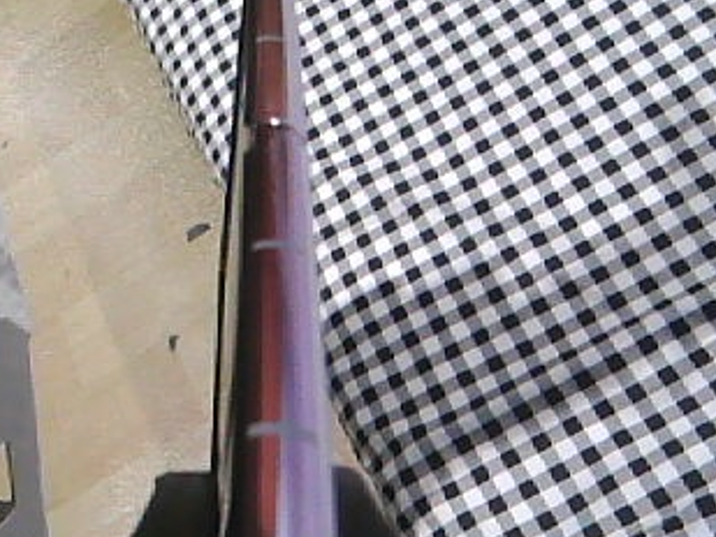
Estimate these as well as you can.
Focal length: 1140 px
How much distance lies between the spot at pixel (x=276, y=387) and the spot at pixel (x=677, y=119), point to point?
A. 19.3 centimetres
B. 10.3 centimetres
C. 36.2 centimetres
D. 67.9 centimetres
D
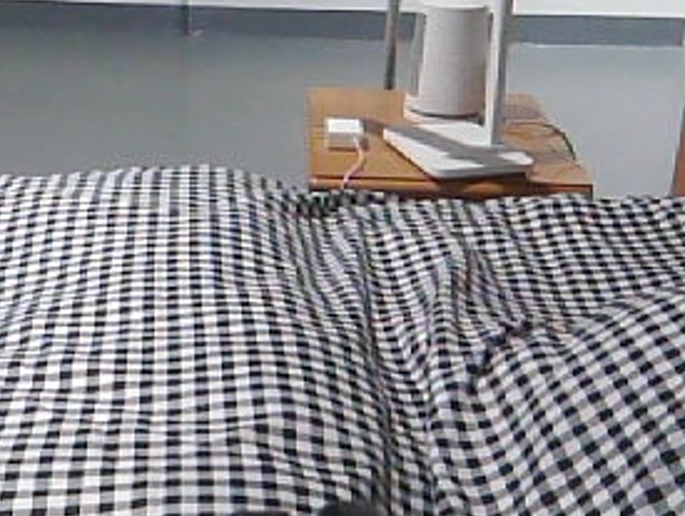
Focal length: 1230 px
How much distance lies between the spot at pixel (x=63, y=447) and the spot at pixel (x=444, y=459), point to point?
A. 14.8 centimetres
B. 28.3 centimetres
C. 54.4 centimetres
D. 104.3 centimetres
B
